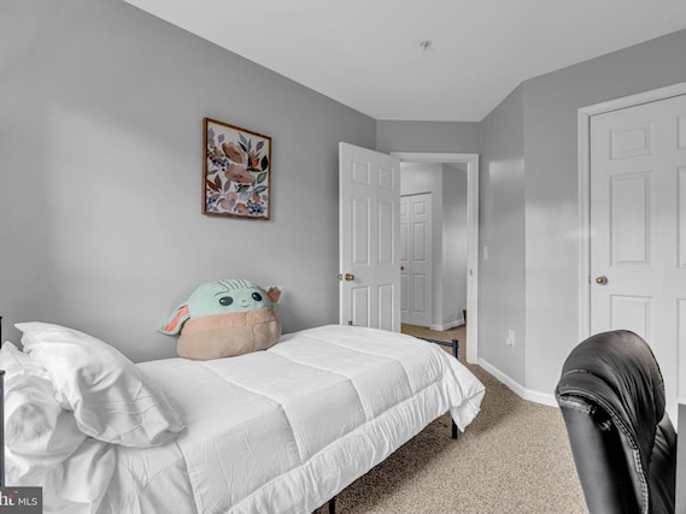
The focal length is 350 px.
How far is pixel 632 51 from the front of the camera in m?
2.38

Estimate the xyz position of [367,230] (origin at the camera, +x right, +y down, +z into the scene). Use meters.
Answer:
(0.22, -0.24, 3.17)

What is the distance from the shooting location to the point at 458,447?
6.88 ft

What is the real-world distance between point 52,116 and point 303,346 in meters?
1.72

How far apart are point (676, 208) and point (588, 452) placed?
2.48 meters

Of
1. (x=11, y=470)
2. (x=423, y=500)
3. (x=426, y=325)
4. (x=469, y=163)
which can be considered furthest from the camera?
(x=426, y=325)

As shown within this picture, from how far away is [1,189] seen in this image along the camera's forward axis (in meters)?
1.56

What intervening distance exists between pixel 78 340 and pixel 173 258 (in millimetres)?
1073

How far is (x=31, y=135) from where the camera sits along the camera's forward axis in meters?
1.65

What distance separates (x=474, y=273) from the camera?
3658mm

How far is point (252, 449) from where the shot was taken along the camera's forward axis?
3.89ft

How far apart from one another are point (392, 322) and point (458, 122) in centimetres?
215

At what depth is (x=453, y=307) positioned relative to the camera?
545cm

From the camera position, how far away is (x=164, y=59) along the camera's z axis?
2086 millimetres

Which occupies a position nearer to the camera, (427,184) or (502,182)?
(502,182)

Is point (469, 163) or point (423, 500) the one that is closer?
point (423, 500)

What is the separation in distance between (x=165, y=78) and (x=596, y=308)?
3.24 m

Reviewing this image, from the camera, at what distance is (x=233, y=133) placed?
2.40 meters

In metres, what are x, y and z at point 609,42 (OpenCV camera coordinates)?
(1.77, -1.43, 2.34)

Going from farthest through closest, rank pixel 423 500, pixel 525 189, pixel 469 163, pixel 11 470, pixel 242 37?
pixel 469 163, pixel 525 189, pixel 242 37, pixel 423 500, pixel 11 470

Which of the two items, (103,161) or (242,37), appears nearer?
(103,161)

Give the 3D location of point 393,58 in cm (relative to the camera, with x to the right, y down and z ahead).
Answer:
(36, -142, 252)

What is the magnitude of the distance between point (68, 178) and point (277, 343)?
1.39 meters
